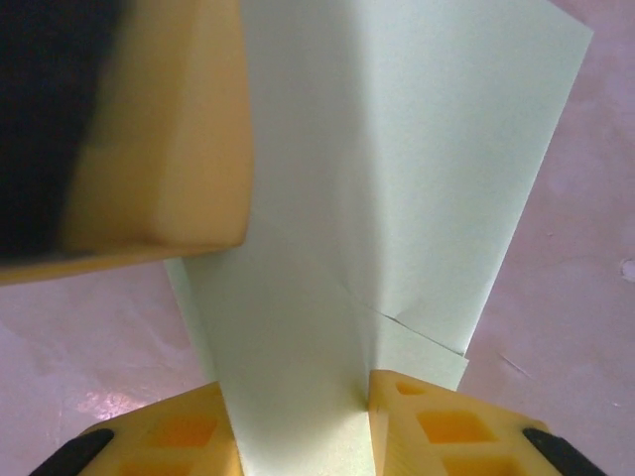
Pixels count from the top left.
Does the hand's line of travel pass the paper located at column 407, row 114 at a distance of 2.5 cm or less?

No.

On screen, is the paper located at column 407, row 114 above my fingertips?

Yes.

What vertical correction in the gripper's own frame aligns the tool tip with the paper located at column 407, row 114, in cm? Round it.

up: 6

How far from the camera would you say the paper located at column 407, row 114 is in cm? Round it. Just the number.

11

